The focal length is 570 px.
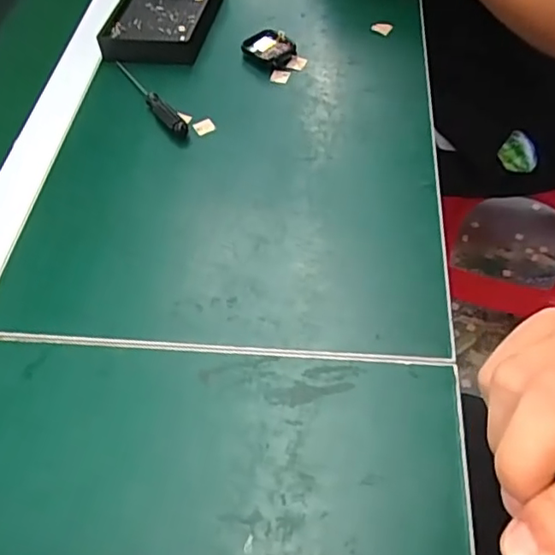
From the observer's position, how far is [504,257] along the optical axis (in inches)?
51.09

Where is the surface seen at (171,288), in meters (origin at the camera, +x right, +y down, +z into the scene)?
(-0.068, 0.007, 0.365)

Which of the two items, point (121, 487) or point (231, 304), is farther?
point (231, 304)

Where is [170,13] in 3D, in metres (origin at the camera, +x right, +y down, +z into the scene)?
(-0.102, -0.251, 0.529)

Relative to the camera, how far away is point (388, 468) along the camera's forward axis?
0.296m

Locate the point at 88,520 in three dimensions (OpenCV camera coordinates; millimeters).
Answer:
(-96, 124, 292)

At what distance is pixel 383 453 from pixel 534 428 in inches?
5.22

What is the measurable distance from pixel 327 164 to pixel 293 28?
0.584 feet

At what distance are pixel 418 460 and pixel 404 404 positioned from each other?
0.031 m

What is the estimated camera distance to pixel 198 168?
43.0 cm

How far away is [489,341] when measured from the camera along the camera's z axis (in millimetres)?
1139

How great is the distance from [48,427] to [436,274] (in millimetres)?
250

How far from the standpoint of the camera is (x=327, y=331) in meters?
0.342

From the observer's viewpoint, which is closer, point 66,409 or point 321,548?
point 321,548

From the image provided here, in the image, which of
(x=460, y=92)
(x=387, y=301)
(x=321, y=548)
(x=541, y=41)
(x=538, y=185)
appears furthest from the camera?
(x=538, y=185)

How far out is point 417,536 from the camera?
0.279 metres

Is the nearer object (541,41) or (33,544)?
(33,544)

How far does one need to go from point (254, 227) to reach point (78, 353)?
142 millimetres

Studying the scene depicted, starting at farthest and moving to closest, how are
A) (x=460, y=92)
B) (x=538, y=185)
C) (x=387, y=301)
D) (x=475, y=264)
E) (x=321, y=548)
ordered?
(x=475, y=264)
(x=538, y=185)
(x=460, y=92)
(x=387, y=301)
(x=321, y=548)

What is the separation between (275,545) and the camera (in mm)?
281

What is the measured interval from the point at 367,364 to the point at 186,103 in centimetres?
27.4

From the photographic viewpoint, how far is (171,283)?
0.368m

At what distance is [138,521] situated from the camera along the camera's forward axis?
291mm
